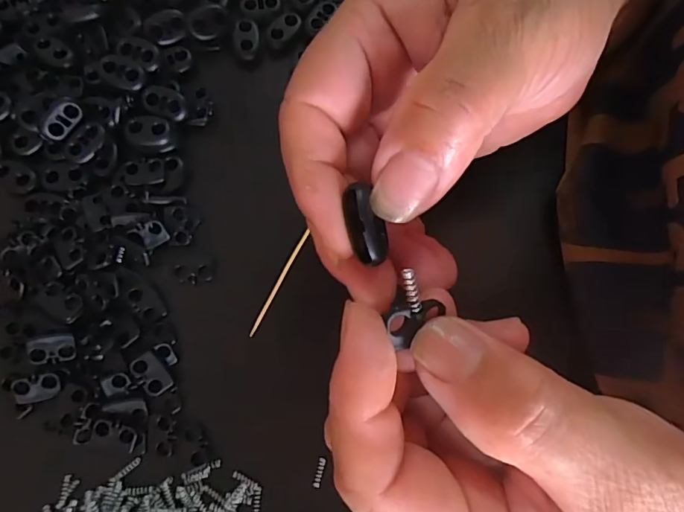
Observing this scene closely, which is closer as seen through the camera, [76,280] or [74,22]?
[76,280]

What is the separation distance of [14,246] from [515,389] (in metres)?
0.211

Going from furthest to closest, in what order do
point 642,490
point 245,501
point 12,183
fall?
point 12,183, point 245,501, point 642,490

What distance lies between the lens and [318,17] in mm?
237

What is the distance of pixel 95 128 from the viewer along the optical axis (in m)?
0.213

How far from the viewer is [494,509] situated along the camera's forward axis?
11.0cm

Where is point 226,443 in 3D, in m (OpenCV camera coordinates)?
(-0.048, 0.078, 0.200)

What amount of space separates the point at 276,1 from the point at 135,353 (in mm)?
181

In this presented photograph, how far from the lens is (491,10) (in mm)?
120

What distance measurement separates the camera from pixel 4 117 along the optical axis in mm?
217

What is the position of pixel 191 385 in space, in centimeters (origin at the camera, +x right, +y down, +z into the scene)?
(-6.5, 5.6, 20.5)

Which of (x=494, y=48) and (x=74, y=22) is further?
(x=74, y=22)

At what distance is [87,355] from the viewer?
0.646 feet

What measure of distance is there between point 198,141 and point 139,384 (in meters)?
0.116

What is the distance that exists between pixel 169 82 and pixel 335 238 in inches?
6.05

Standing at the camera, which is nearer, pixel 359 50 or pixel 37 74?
pixel 359 50

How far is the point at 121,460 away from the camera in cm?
19.5

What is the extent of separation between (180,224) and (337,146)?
0.368ft

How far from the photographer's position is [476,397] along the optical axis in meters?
0.107

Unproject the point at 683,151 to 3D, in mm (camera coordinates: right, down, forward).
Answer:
(123, -38, 171)

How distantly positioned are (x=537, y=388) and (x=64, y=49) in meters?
0.249

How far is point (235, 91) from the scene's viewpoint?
239 mm

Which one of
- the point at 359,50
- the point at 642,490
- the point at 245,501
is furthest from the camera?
the point at 245,501
